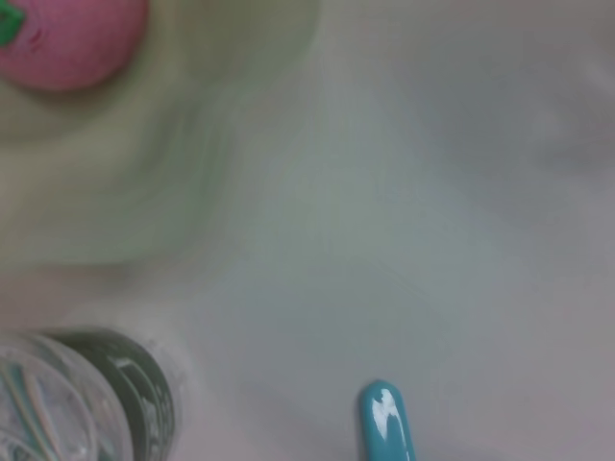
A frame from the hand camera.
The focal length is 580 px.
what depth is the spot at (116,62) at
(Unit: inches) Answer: 7.9 in.
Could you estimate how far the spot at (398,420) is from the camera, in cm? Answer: About 20.6 cm.
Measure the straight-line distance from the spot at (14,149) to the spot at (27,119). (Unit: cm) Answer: Estimated: 1.2 cm.
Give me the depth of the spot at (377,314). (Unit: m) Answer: 0.216 m or so.
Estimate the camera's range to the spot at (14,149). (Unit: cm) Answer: It's roughly 21.7 cm from the lens.
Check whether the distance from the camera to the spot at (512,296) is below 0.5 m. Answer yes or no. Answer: yes
